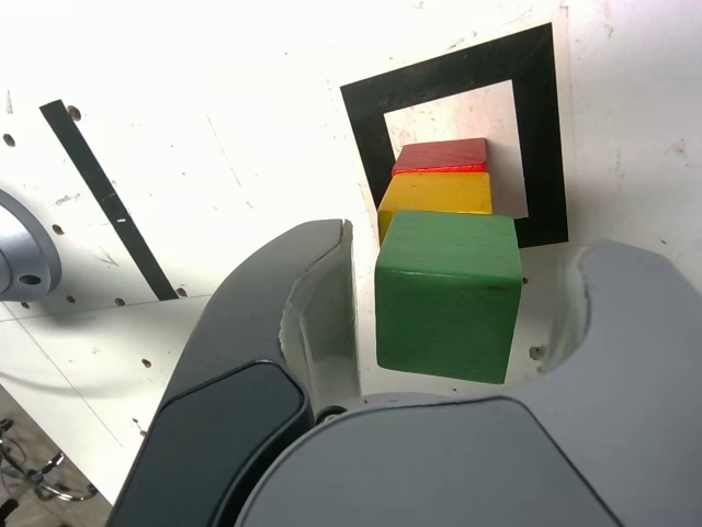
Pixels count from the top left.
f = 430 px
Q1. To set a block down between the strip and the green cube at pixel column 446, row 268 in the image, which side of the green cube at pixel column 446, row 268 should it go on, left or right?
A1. left

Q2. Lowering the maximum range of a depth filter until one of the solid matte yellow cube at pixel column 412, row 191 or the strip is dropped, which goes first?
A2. the strip

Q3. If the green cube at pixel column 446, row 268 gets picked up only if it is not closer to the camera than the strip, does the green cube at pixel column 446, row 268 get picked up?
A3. no

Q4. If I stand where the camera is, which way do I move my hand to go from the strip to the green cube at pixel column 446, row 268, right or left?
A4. right

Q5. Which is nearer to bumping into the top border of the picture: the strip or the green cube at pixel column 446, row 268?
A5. the strip

